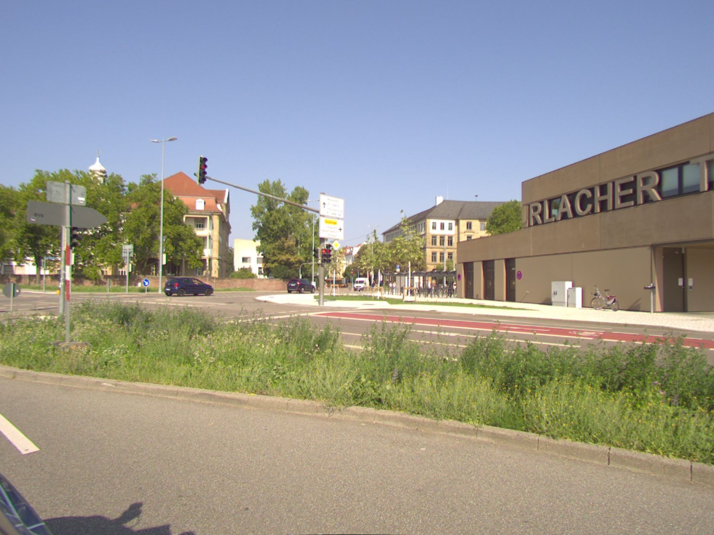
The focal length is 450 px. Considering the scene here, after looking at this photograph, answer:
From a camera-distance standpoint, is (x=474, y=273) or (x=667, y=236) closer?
(x=667, y=236)

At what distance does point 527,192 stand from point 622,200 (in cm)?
724

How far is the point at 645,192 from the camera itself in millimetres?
19933

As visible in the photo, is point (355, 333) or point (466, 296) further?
point (466, 296)

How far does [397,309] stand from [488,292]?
13.8 meters

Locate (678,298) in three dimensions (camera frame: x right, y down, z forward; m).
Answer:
(13.99, 1.32, 19.51)

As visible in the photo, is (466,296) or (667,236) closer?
(667,236)

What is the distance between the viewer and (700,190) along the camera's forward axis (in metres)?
17.1

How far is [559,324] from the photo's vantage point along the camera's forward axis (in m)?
15.4

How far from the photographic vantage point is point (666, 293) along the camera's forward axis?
19.5 metres

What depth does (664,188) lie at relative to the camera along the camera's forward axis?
62.3 ft

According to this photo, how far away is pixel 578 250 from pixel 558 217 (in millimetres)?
2409

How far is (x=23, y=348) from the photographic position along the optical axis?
284 inches

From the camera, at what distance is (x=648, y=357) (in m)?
8.82

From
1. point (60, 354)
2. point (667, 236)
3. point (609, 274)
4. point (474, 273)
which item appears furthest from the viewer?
point (474, 273)

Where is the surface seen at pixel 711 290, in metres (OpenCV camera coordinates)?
(15.63, 1.01, 19.82)

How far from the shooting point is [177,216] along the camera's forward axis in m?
75.0

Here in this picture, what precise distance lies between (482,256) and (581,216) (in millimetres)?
9932

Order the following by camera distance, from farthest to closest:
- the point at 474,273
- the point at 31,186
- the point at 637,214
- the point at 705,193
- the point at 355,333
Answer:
the point at 31,186, the point at 474,273, the point at 637,214, the point at 705,193, the point at 355,333

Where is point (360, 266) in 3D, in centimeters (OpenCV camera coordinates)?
(34, -12, 4653)

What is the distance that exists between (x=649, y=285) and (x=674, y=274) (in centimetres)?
141

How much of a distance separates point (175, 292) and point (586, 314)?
2707 centimetres

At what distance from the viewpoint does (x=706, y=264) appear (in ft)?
65.2
